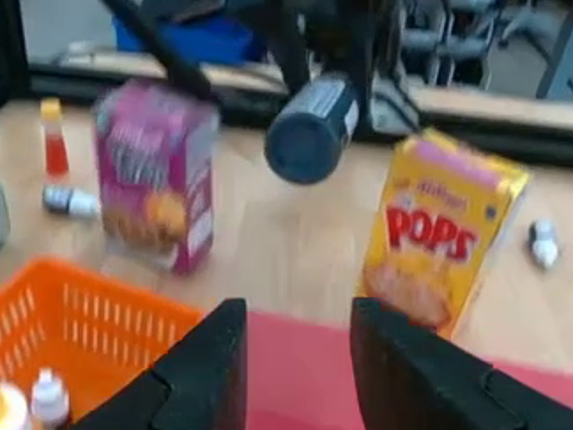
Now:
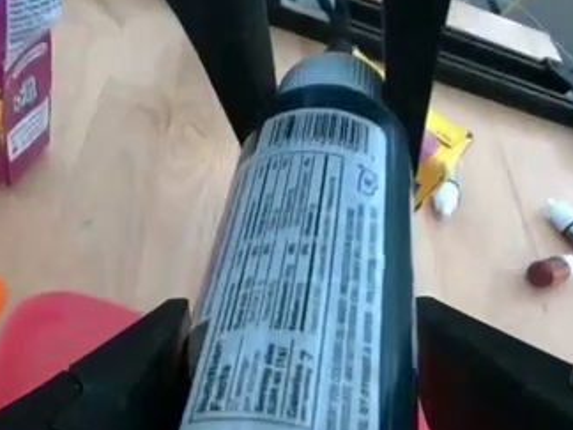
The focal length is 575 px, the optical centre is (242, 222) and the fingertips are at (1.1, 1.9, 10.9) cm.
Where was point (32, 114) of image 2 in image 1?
[203, 217]
